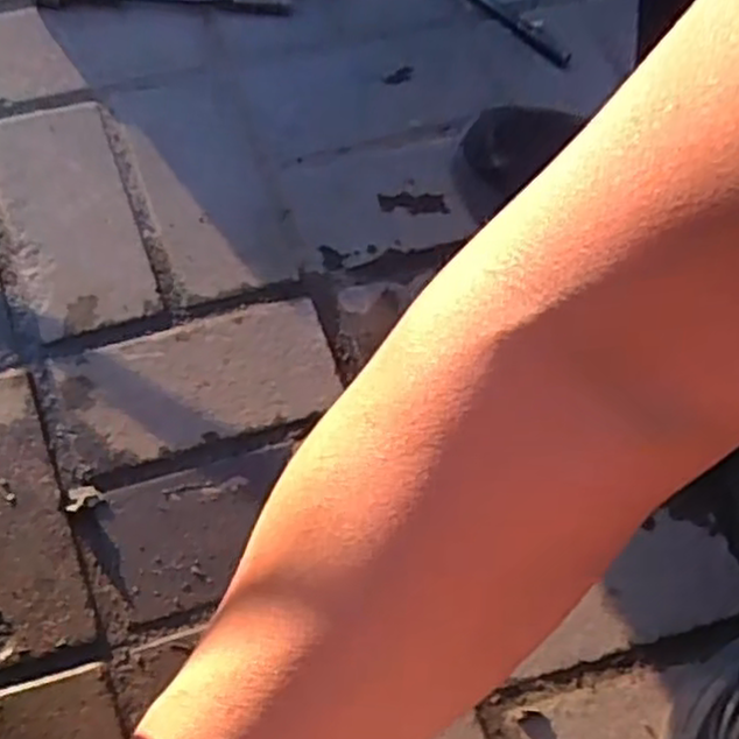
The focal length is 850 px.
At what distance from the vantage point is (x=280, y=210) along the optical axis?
2.057ft

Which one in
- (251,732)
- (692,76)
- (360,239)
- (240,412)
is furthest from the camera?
(360,239)

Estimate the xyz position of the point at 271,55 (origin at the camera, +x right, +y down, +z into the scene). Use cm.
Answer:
(-8.1, -23.6, 68.4)

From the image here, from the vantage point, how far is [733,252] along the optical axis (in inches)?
8.20

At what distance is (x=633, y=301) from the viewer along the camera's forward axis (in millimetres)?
219

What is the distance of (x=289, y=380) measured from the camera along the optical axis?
0.57 m

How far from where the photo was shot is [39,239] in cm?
57.1

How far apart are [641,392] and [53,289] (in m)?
0.44

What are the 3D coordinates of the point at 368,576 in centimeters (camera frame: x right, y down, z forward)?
(-0.1, 5.7, 22.9)

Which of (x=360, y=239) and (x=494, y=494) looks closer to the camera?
(x=494, y=494)

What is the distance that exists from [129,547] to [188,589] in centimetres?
4.5

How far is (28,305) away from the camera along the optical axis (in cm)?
55.0

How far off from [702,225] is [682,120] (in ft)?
0.07

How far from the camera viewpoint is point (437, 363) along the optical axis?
0.23 m

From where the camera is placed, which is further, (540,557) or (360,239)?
(360,239)

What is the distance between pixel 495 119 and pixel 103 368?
322 millimetres

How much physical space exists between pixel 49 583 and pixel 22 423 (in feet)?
0.35

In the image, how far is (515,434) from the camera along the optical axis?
22.8 cm

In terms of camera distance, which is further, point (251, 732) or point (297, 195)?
point (297, 195)

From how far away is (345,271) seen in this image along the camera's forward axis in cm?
61.9

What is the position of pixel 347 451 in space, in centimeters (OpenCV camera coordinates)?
(-0.7, 2.3, 23.9)

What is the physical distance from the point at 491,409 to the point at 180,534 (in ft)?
1.08

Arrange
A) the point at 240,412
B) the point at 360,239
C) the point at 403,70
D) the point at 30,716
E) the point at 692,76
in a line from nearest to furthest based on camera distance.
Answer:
1. the point at 692,76
2. the point at 30,716
3. the point at 240,412
4. the point at 360,239
5. the point at 403,70
